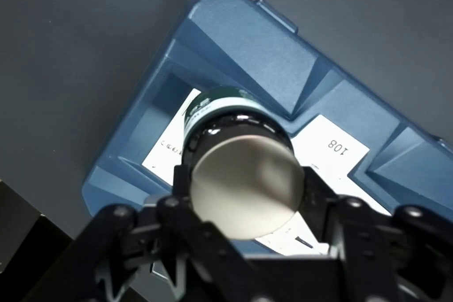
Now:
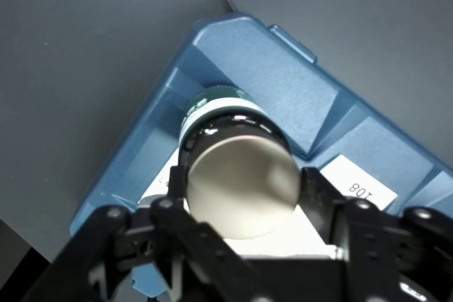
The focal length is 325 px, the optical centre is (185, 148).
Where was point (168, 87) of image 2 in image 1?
[167, 57]
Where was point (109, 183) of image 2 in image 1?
[116, 146]
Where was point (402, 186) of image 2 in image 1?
[373, 141]
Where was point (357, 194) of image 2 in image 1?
[335, 151]
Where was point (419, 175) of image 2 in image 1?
[387, 130]
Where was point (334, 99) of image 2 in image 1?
[313, 65]
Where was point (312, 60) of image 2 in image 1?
[293, 31]
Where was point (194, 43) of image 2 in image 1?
[189, 16]
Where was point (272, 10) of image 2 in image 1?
out of view
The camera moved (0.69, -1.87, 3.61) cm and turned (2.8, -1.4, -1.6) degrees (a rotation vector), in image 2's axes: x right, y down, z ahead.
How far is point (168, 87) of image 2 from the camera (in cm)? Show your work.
Same point in image 1: (167, 57)
Lens distortion: small
Without the rotation = (167, 57) rotated by (-2.8, 1.4, 1.6) degrees = (177, 74)
Disparity in y = 74 − 87 = -13 px
Pixels from centre = 74 − 148 = -74 px
Depth = (focal length × move down − pixels from centre × move ahead) / disparity = (325 × (-1.87) − (-74) × 3.61) / (-13) = (-607.75 − (-267.14)) / (-13) = -340.61 / (-13) = 26.2 cm
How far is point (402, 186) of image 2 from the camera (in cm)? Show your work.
Same point in image 1: (373, 141)
Lens distortion: small
Without the rotation = (373, 141) rotated by (-2.8, 1.4, 1.6) degrees = (384, 162)
Disparity in y = 162 − 186 = -24 px
Pixels from centre = 162 − 148 = 14 px
Depth = (focal length × move down − pixels from centre × move ahead) / disparity = (325 × (-1.87) − 14 × 3.61) / (-24) = (-607.75 − 50.54) / (-24) = -658.29 / (-24) = 27.4 cm
